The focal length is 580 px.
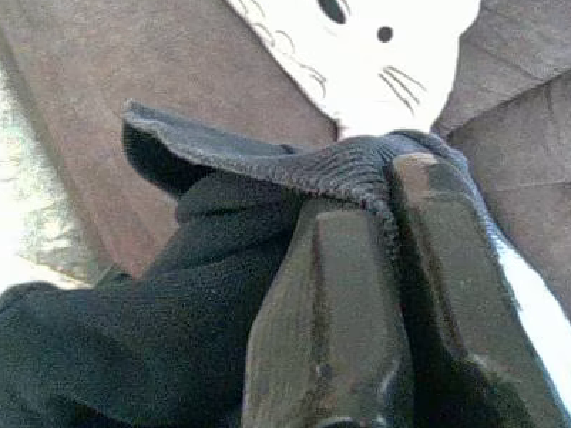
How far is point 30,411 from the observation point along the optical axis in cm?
10.7

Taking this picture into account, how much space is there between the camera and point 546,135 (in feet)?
2.784

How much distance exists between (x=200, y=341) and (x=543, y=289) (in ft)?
0.203

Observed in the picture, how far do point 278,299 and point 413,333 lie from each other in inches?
0.72

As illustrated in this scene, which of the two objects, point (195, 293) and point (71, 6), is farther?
point (71, 6)

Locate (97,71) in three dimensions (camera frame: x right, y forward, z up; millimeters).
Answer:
(-217, 674, 165)

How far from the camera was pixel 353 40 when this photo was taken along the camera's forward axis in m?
0.651

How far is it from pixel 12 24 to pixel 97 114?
19.6 cm

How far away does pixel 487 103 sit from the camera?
0.883 metres

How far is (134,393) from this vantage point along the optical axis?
0.341 ft

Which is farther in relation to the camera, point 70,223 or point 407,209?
point 70,223

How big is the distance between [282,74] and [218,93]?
3.66 inches

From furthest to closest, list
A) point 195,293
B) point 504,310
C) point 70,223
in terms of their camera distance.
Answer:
point 70,223 → point 195,293 → point 504,310

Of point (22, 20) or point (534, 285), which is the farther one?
point (22, 20)

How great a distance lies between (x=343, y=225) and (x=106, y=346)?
0.055 m

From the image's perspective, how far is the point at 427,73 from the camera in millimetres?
667

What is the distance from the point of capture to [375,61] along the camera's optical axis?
2.165ft

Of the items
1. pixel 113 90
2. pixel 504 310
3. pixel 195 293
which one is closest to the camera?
pixel 504 310

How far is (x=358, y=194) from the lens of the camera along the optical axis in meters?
0.081

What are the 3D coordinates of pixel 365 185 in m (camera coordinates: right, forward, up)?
(0.011, 0.083, 0.004)

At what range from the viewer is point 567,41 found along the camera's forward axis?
0.819 m

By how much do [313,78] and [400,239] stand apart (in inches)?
25.92

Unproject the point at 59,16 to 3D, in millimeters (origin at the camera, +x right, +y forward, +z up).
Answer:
(-265, 682, 232)
